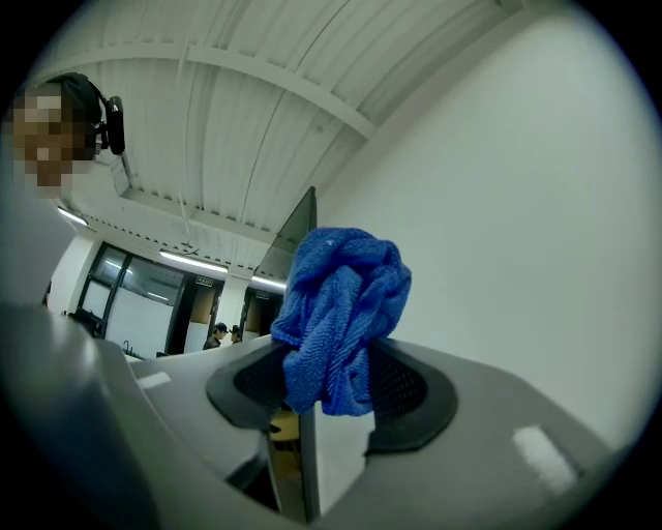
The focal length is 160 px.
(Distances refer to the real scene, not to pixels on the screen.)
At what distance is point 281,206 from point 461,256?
1.842 m

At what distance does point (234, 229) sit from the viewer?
1.888 meters

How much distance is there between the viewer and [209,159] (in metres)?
1.143

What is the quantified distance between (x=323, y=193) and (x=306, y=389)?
1669 millimetres

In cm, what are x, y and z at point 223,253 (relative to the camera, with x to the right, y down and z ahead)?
(-211.1, -16.9, 267.9)

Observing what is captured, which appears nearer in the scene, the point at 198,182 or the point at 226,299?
the point at 198,182

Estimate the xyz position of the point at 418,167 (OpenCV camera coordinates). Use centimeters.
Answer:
(37.1, -41.2, 57.2)

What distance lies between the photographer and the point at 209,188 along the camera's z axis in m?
1.440

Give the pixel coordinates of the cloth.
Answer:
(340, 310)

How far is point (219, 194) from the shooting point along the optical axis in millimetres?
1528

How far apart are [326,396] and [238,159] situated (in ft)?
5.863

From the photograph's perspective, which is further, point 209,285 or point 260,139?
point 209,285

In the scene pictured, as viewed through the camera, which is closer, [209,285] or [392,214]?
[392,214]

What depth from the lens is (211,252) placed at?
8.573ft

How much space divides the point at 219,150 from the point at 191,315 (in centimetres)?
355.2

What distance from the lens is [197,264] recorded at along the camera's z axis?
207.5 centimetres

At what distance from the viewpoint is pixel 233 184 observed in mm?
1444

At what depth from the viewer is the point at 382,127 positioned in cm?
86.9
